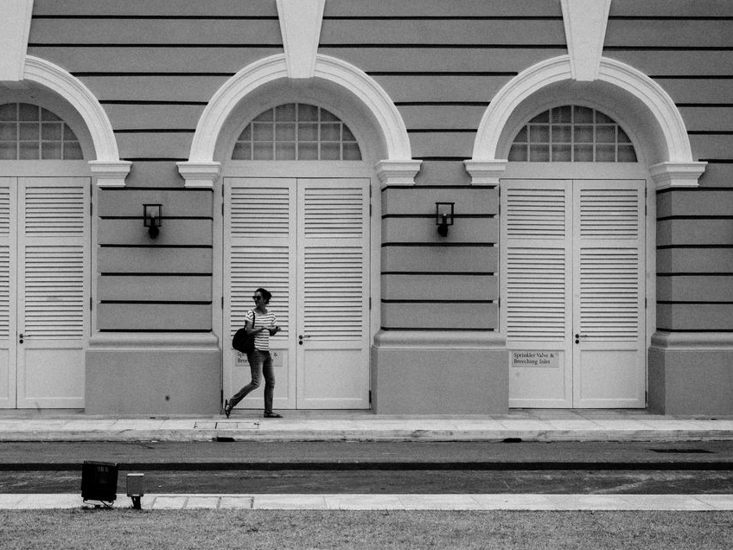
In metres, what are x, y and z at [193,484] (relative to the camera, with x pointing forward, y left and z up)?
(10.75, 1.76, -2.13)

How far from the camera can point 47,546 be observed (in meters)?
7.62

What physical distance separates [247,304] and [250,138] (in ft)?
8.62

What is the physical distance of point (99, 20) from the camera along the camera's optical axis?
15832mm

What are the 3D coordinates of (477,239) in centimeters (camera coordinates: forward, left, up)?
(1634, -168, 53)

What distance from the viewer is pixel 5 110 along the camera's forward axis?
16413 millimetres

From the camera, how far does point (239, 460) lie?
12441 mm

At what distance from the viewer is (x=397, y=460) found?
12700 millimetres

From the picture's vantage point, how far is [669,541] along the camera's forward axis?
321 inches

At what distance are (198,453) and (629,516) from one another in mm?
5851

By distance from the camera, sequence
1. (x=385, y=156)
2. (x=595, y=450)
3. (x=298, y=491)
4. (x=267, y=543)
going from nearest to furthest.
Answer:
(x=267, y=543)
(x=298, y=491)
(x=595, y=450)
(x=385, y=156)

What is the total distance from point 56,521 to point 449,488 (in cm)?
406

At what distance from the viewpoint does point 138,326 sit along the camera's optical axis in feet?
52.1

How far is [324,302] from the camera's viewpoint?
16792 millimetres

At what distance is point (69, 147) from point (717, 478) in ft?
34.6

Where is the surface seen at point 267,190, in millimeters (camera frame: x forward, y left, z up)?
(16633, 1553, 1321)

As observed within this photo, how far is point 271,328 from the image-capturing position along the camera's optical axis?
51.7 ft

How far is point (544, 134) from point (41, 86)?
786cm

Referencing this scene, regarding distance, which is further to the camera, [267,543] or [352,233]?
[352,233]

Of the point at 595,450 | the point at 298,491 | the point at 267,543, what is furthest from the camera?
the point at 595,450

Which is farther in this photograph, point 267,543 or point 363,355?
point 363,355

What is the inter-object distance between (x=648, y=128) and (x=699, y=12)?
1.87 metres
